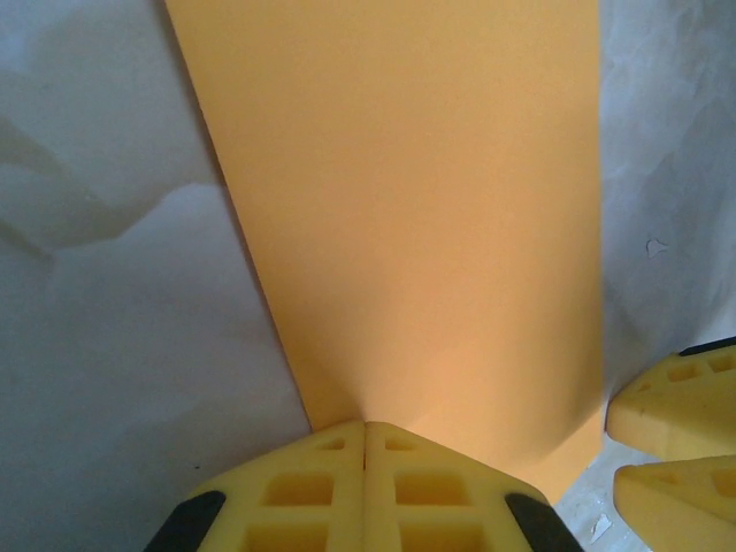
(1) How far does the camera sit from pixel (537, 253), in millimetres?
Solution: That's 114 millimetres.
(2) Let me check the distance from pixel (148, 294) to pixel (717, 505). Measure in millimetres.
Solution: Approximately 131 millimetres.
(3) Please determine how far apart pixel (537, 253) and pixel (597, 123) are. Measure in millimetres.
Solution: ~38 millimetres
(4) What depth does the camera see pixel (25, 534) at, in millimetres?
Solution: About 62 millimetres from the camera.
